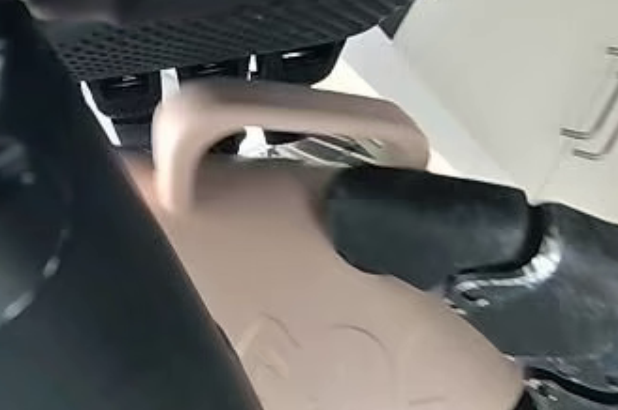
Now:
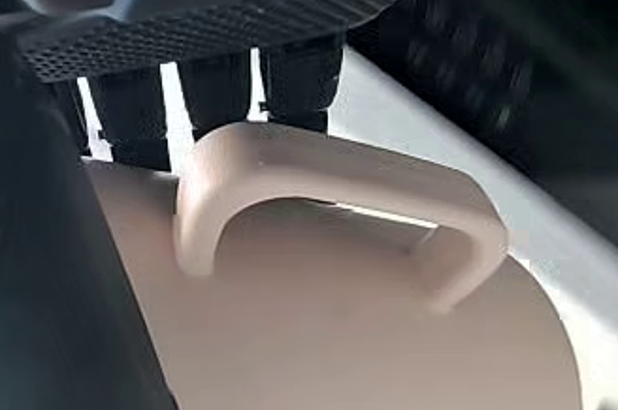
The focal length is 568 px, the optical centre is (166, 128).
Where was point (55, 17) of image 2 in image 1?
on the gripper
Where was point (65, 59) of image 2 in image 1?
on the gripper
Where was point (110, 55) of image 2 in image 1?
on the gripper
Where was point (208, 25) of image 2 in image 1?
on the gripper
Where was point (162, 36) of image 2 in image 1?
on the gripper
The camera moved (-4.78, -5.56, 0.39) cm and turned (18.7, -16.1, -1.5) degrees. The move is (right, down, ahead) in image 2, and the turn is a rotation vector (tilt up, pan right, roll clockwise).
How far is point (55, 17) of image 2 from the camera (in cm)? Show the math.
In image 1: it moves with the camera, so can't triangulate
Depth ≈ 6.1 cm
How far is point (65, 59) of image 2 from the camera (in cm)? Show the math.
In image 1: it moves with the camera, so can't triangulate
Depth ≈ 8.3 cm
